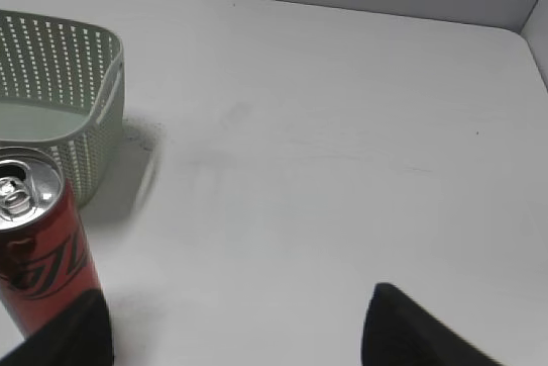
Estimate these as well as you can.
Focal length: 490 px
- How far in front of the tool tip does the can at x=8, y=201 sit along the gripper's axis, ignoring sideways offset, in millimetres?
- Around 100 mm to go.
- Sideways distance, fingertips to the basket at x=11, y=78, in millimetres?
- Approximately 203 mm left.
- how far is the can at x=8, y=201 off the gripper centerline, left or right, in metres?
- Roughly 0.097 m left for the can at x=8, y=201.
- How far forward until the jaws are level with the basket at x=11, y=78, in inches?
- 14.9 in along the approach axis.
